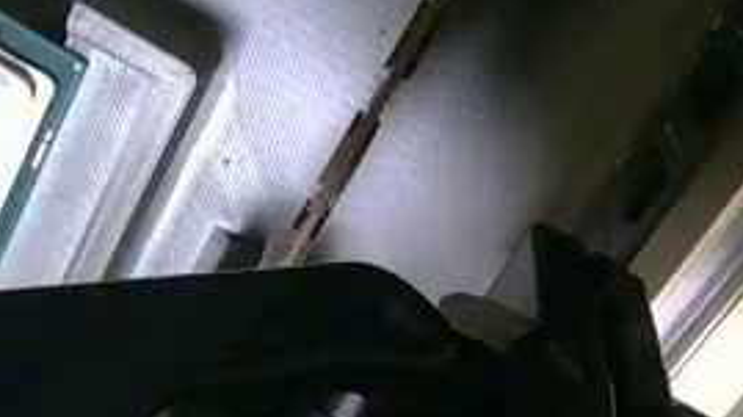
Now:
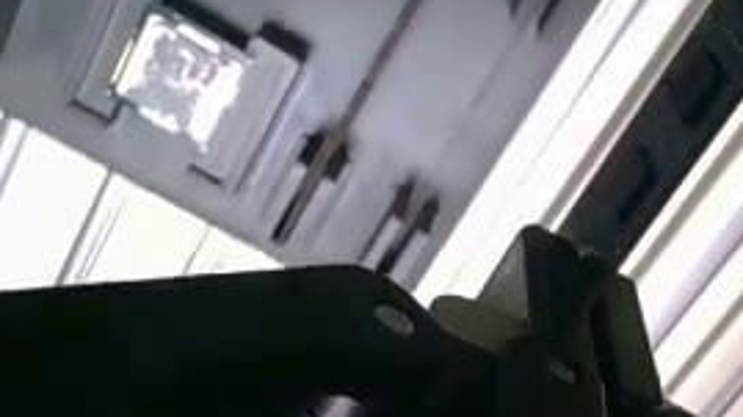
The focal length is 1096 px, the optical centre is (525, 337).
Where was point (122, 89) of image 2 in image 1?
out of view
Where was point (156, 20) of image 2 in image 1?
out of view
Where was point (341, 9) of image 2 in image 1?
out of view
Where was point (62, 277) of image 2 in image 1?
out of view
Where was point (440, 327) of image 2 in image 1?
on the gripper
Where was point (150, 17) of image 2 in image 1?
out of view
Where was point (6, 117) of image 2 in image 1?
out of view
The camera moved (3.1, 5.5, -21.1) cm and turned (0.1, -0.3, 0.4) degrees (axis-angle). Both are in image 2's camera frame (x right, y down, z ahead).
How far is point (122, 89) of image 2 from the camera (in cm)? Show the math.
Match in image 1: out of view, so can't triangulate
Estimated depth ≈ 35.7 cm
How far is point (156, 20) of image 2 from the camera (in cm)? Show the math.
Match in image 1: out of view, so can't triangulate
Estimated depth ≈ 34.7 cm
